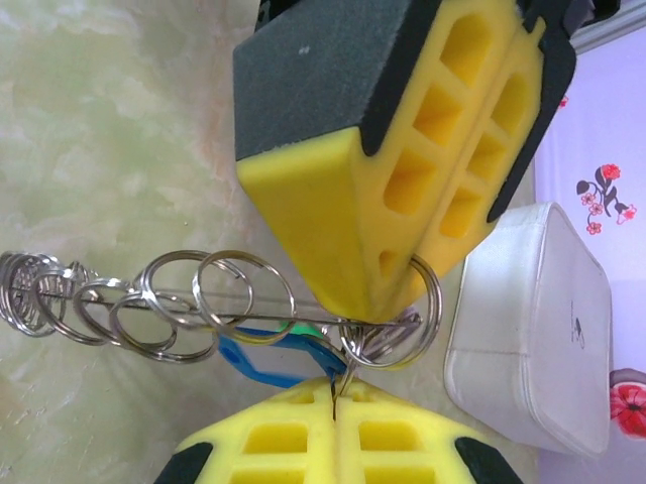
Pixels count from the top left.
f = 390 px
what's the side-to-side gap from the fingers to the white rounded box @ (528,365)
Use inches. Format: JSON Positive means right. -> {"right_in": 7.5}
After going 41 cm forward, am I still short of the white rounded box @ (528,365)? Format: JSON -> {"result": false}
